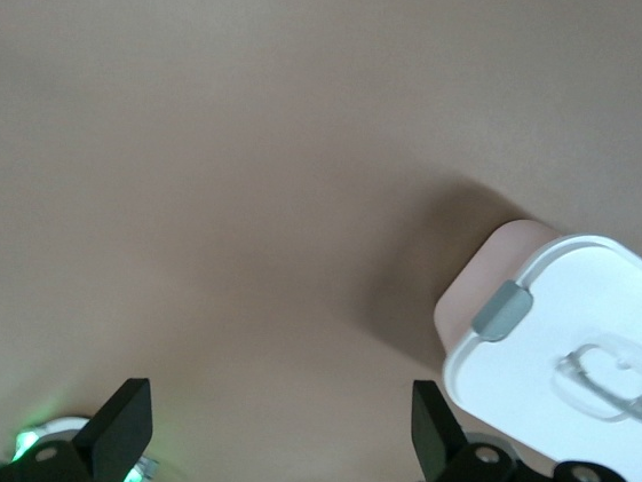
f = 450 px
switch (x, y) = can't see any switch
estimated depth of the surface at <580, 102> = 53.7 cm
range to the surface at <263, 245> = 57.9 cm
pink tub position in the image = <488, 271>
